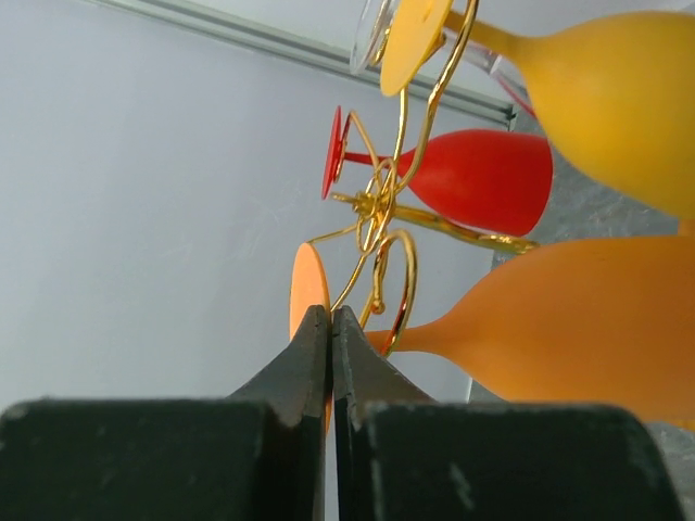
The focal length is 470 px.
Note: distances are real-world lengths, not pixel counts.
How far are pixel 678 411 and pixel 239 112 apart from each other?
2.163 ft

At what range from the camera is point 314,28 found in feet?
2.19

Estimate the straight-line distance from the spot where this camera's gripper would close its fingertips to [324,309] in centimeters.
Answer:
1.2

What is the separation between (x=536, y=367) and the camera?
16.5 cm

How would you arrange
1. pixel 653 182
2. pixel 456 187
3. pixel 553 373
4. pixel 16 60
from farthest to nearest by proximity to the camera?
pixel 16 60
pixel 456 187
pixel 653 182
pixel 553 373

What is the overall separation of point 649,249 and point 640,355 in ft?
0.14

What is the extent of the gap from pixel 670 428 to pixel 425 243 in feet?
1.45

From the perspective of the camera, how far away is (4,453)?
3.2cm

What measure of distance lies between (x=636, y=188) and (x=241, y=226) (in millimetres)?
568

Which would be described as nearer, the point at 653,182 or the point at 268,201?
the point at 653,182

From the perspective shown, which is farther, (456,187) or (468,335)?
(456,187)

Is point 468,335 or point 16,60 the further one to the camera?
point 16,60

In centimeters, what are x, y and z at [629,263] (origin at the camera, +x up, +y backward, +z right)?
(-0.1, -17.7, 10.6)

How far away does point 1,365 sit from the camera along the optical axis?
613mm

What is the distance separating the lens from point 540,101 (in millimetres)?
206

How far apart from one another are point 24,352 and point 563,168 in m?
0.76

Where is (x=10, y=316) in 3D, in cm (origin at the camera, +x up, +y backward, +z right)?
(-7.5, -61.7, -45.4)

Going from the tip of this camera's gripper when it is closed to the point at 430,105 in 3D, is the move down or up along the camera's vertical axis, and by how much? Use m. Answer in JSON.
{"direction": "up", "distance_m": 0.077}

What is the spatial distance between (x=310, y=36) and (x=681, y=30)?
590 millimetres

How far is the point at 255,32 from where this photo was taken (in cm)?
68.2

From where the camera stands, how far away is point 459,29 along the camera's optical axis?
0.545ft

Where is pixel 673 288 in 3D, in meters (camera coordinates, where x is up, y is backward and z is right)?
(-0.010, -0.173, 0.119)

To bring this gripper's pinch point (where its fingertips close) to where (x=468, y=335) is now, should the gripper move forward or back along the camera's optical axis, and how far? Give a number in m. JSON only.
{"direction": "forward", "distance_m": 0.020}

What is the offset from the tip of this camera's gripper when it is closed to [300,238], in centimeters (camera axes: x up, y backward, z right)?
(5.2, -57.8, -6.8)

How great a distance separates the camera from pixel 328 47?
708 mm

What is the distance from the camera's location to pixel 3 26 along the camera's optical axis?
0.61m

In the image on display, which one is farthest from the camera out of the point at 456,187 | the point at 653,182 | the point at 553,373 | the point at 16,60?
the point at 16,60
